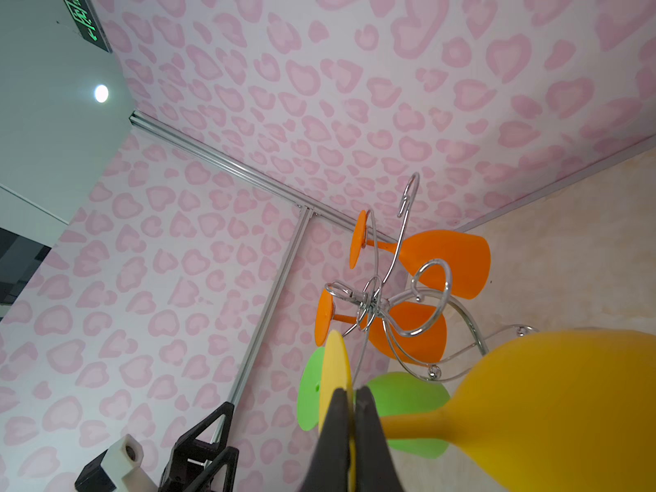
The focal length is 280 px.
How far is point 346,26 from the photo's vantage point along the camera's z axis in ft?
1.426

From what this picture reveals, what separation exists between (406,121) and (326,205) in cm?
44.1

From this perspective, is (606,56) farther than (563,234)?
No

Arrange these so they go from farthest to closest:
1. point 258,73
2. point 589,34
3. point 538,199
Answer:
point 258,73
point 538,199
point 589,34

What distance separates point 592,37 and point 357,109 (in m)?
0.361

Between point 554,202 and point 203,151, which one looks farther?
point 203,151

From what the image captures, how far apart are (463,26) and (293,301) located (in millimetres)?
734

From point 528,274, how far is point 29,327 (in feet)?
3.598

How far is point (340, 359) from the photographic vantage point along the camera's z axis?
100mm

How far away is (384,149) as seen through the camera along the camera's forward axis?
2.043 ft

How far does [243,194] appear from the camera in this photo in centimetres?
90.4

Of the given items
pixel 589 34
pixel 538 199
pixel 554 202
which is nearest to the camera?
pixel 589 34

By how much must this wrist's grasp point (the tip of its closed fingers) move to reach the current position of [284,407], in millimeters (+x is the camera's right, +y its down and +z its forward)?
(-128, 383, 703)

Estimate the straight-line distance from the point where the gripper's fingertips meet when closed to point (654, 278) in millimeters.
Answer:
448

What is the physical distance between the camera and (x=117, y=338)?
73.8 centimetres

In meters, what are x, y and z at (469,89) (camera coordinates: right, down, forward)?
(0.234, -0.240, 0.436)

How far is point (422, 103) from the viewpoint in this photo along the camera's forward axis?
49.2cm

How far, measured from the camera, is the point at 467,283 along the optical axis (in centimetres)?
33.8

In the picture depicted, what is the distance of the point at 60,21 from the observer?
1697 mm

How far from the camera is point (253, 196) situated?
2.990 feet

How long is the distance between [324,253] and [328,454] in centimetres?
86.9

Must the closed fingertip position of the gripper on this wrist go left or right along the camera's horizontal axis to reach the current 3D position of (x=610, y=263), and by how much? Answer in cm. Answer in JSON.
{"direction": "right", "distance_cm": 39.3}

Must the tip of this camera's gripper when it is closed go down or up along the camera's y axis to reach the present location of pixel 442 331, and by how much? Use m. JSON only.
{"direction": "down", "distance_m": 0.059}

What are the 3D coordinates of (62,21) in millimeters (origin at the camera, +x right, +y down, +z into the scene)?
(-1510, -1205, 1707)

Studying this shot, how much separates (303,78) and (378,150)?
8.35 inches

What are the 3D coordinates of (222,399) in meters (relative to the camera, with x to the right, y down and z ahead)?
(-0.282, 0.387, 0.763)

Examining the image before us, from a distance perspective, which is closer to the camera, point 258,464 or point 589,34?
point 589,34
